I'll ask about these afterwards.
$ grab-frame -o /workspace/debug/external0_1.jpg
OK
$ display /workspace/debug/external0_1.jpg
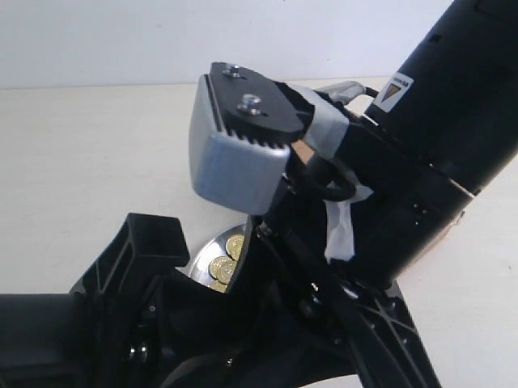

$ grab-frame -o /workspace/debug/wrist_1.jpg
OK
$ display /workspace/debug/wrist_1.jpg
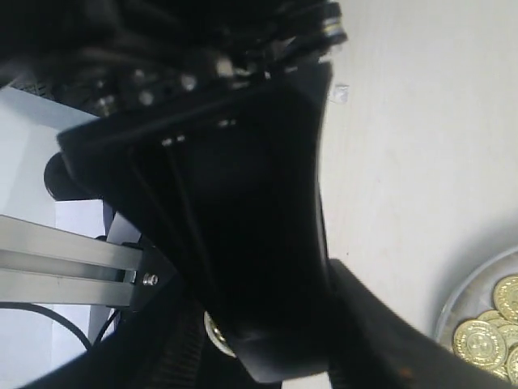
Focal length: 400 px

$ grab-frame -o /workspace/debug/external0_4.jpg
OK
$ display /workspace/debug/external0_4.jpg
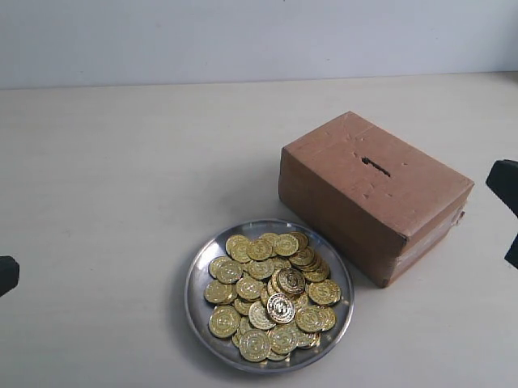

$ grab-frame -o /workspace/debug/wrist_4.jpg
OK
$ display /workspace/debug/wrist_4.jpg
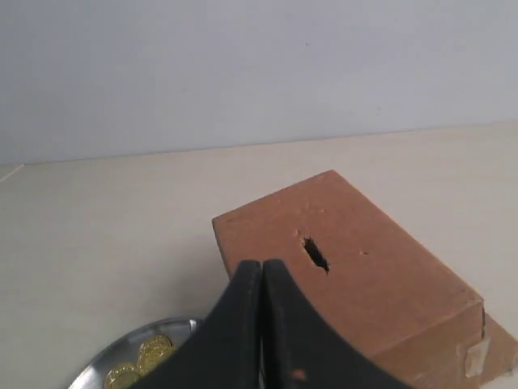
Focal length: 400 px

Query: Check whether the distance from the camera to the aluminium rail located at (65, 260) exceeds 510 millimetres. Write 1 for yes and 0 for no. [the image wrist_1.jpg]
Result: 0
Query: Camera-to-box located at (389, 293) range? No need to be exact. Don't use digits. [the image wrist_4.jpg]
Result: Two hundred sixty-two millimetres
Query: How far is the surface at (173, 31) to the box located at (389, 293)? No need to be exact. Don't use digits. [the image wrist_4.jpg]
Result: Five hundred fifty-five millimetres
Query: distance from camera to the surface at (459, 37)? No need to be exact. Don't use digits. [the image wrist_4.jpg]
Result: Five hundred forty-three millimetres
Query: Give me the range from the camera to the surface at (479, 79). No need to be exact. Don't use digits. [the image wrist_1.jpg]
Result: Three hundred fifty-three millimetres
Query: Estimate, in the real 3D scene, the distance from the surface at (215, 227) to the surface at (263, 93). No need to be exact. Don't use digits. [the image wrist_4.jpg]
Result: Three hundred sixty millimetres
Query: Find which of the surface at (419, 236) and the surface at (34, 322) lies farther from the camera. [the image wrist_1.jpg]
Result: The surface at (34, 322)
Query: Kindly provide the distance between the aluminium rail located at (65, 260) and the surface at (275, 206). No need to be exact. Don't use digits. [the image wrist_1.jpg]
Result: One hundred eighty-five millimetres
